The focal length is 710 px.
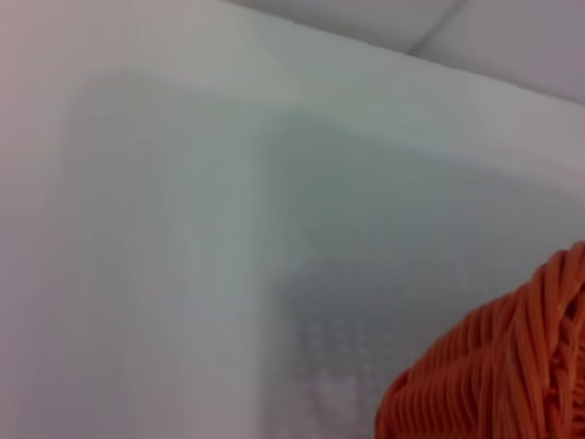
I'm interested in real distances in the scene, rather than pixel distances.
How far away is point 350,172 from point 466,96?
0.11 m

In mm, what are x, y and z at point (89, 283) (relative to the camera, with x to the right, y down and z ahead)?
(-72, 23, 254)

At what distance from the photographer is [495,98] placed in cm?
42.6

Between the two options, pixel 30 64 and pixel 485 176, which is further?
pixel 485 176

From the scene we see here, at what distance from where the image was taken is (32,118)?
0.884ft

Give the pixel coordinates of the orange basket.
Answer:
[540, 388]

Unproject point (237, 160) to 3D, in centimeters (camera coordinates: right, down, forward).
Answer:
(-2.4, -2.6, 31.0)

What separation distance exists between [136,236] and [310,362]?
85 mm

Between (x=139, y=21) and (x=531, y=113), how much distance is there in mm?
249

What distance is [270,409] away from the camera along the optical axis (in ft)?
0.88

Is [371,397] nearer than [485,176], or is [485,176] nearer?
[371,397]

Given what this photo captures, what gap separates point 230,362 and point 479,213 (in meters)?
0.17

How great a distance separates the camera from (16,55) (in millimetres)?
277

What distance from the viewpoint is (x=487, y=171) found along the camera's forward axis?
39.4 centimetres

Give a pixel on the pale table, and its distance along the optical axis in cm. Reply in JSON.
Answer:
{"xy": [130, 272], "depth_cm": 26.3}

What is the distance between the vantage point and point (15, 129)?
26.4 cm

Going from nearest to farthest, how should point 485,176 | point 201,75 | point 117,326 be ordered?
point 117,326, point 201,75, point 485,176

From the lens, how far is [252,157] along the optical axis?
12.39 inches

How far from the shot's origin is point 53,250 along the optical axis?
25.2 cm
